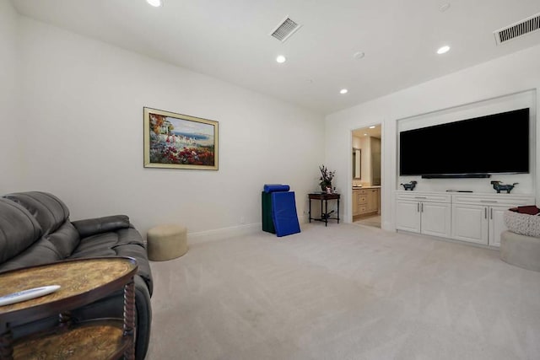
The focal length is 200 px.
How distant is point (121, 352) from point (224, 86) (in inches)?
151

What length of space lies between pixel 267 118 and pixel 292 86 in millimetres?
825

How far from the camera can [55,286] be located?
70cm

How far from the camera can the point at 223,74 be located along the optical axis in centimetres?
350

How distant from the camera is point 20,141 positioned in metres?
2.23

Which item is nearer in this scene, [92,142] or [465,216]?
[92,142]

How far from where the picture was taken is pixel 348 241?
3459 mm

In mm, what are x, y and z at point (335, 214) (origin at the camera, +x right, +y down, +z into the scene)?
(1725, 913, 5289)

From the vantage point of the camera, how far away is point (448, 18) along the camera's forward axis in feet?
7.47

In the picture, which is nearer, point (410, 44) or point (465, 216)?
point (410, 44)

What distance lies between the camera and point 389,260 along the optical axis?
2.61 meters

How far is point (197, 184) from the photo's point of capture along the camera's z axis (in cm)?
343

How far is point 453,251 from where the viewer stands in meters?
2.95

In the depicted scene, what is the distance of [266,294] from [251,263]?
0.74 metres

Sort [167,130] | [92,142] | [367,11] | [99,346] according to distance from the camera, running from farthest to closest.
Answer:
[167,130] → [92,142] → [367,11] → [99,346]

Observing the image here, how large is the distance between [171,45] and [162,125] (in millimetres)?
1103

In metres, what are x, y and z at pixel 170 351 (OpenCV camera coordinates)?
(-0.61, 1.06, 1.24)

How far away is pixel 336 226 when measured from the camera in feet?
15.2

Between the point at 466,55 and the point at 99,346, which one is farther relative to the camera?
the point at 466,55

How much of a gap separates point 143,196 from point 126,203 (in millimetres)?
223

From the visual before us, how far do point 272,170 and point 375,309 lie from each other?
3.17 m

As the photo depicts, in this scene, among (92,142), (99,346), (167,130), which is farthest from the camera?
(167,130)

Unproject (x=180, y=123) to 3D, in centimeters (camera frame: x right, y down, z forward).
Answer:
(-145, -92, 325)
